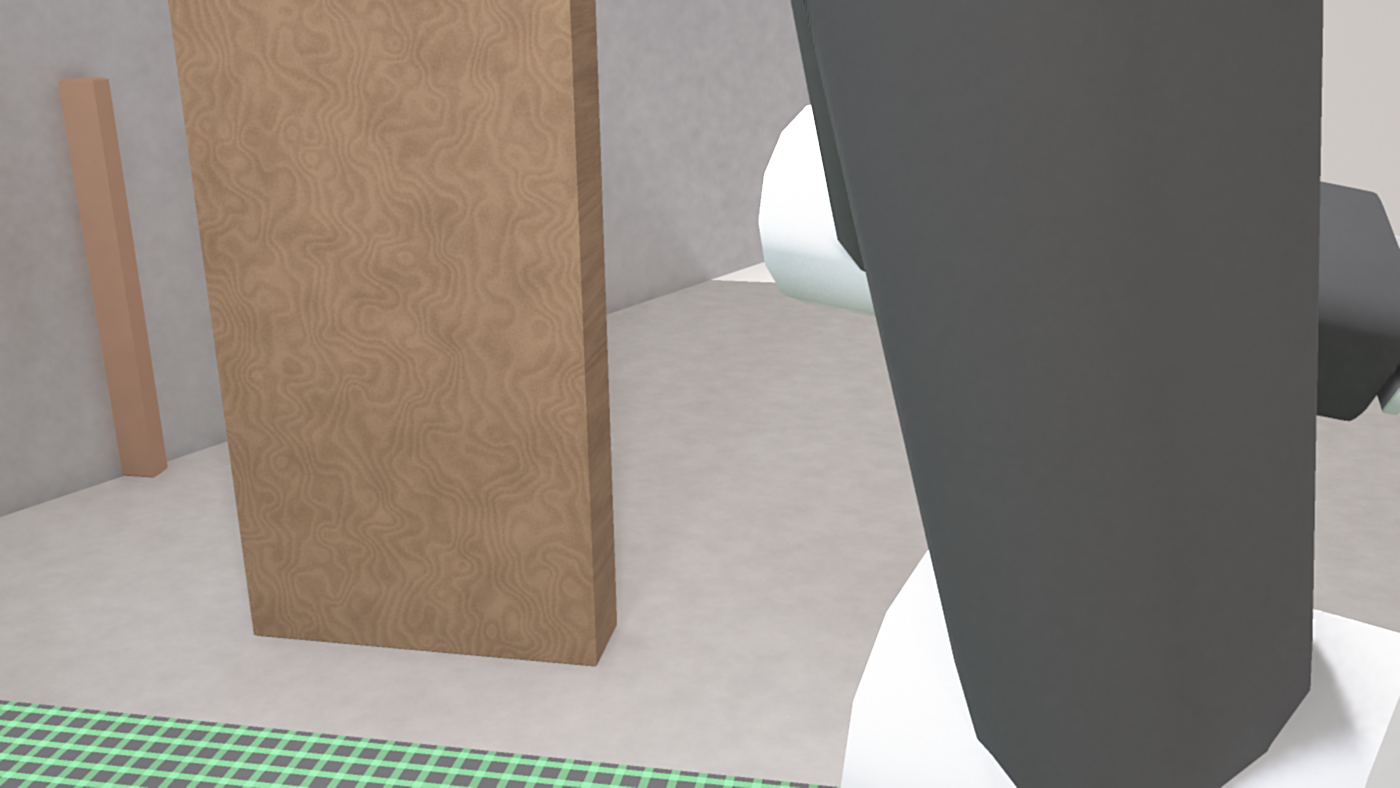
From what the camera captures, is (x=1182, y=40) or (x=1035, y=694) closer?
(x=1182, y=40)

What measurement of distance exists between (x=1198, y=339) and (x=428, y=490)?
79.08 inches

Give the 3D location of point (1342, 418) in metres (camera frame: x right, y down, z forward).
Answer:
(0.238, 0.009, 0.508)

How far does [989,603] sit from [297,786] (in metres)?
0.41

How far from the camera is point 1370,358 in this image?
48.3cm

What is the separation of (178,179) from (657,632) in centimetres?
146.4

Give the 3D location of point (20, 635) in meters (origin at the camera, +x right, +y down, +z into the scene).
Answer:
(-1.130, 0.402, 2.277)

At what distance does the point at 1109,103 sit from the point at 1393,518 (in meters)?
2.84

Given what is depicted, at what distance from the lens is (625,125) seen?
3.93 m

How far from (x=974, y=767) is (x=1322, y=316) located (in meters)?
0.30

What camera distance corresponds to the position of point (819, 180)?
19.41 inches

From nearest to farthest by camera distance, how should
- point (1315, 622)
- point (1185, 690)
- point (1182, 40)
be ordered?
point (1182, 40)
point (1185, 690)
point (1315, 622)

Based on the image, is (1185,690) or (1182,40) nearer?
(1182,40)

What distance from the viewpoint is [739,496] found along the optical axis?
2.78m

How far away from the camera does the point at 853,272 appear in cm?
49.4

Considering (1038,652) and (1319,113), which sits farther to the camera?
(1038,652)

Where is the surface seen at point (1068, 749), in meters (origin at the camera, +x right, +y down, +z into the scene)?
(0.059, 0.057, 0.219)

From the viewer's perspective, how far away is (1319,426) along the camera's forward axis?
311.9 centimetres

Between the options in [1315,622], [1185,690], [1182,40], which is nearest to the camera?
[1182,40]

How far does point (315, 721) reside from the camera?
2027 mm

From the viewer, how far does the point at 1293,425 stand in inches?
7.26

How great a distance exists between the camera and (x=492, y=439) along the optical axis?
2.06m

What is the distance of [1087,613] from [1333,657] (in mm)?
62
